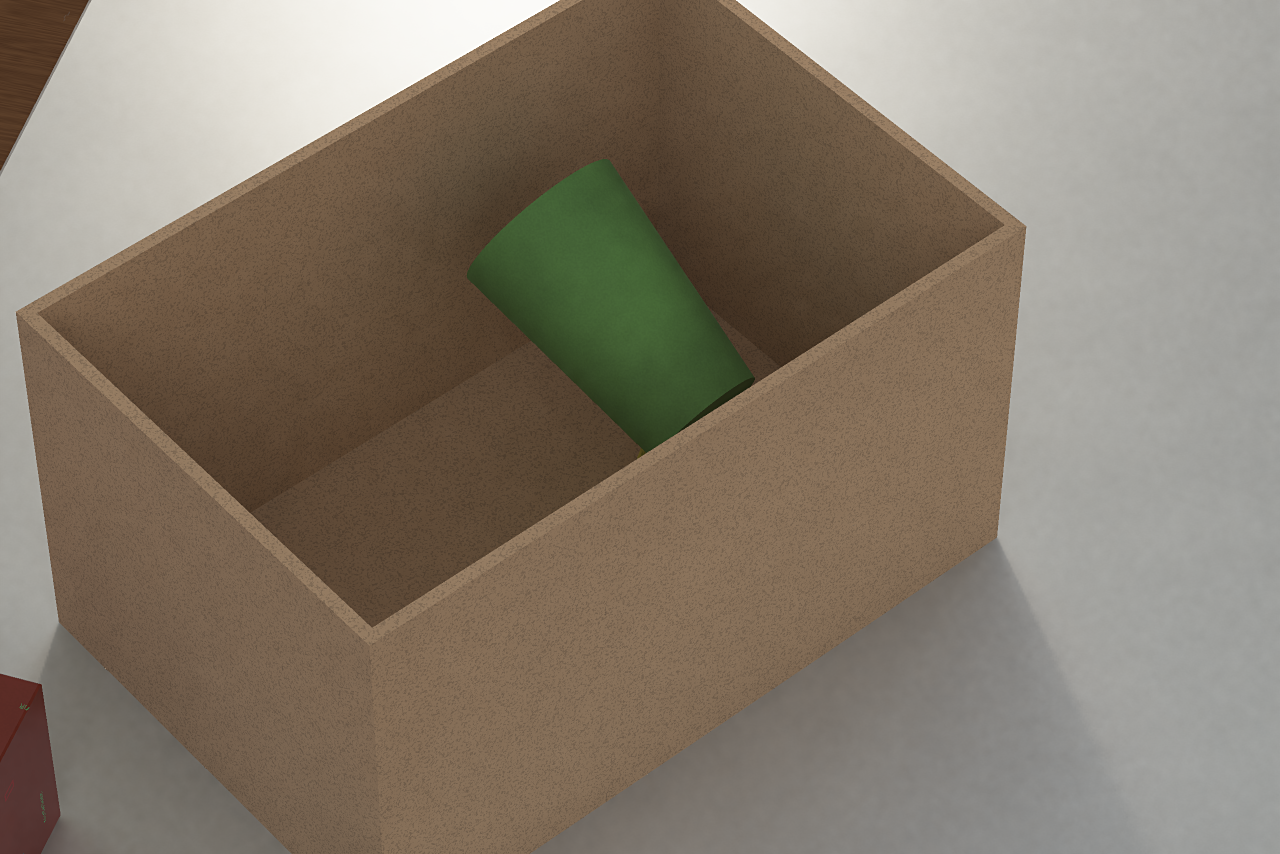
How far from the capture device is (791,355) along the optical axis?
1.813m

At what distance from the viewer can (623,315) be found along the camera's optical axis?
1.681 meters

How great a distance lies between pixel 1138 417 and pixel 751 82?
215mm

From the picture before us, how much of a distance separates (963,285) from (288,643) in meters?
0.276

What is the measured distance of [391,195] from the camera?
1713 millimetres

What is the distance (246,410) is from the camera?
173.1 centimetres

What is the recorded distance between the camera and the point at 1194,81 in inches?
76.43

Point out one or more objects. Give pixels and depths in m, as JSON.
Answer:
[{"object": "cup", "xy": [611, 306], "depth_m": 1.681}]

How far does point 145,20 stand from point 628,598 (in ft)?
1.559

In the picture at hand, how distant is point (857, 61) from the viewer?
1949 mm

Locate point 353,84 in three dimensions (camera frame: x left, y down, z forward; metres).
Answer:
(0.121, -0.145, 1.938)

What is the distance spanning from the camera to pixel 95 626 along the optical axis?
5.606 ft

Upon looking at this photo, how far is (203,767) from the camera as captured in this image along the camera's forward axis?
5.550 ft

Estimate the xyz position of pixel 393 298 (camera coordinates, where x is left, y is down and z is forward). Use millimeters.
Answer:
(94, -49, 1753)

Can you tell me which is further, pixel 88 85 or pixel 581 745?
pixel 88 85

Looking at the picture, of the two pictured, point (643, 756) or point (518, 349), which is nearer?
point (643, 756)

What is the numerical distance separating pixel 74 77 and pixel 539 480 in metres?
0.305

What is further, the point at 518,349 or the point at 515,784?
the point at 518,349
